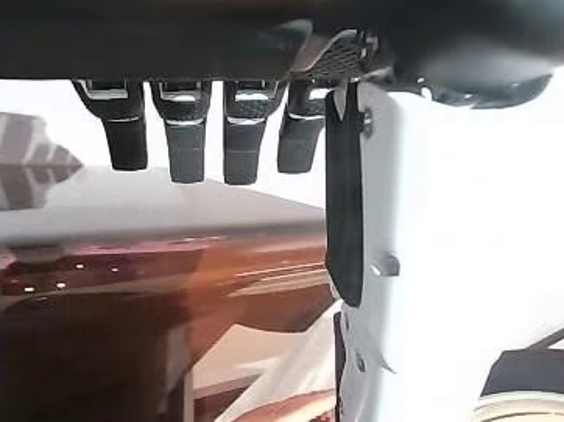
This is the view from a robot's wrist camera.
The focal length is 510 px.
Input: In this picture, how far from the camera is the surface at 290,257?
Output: It's roughly 33.0 cm from the lens.
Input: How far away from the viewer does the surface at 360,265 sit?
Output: Around 7.4 cm.
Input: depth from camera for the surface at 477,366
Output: About 7.2 cm.
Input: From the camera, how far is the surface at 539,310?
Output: Its depth is about 124.1 cm.
